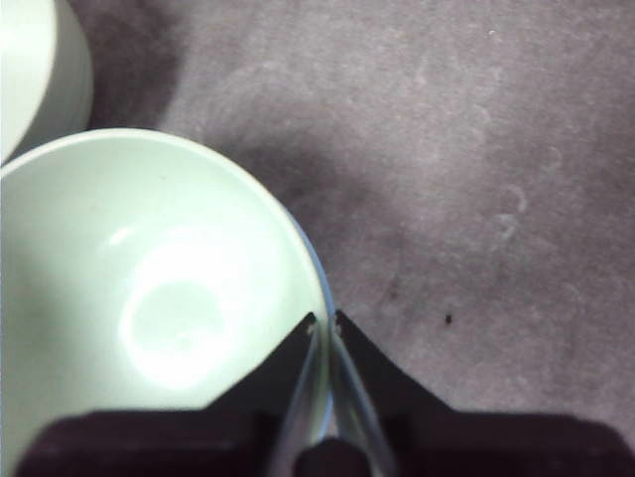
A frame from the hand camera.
What distance is the spot at pixel <288, 192> from the camera at (cm)? Digits only. 21
how far away is the green bowl at <158, 299> from the camera in this shot
I need it in cm. Digits only. 19
Could you check if the spot at pixel <398, 419> is closer to the camera than 10 centimetres? Yes or no? Yes
Depth reading at the spot at pixel <272, 304> (cm)? Digits only. 17
How far away from the viewer does the spot at pixel <402, 46> sit (cm)? Digits only. 21
What depth would a depth sensor at the camera report for the spot at pixel <499, 208> (cm)? Digits only. 19
how far is the green bowl at <158, 299> from the spot at pixel <398, 419> in real life
I need it in cm. Digits only. 14
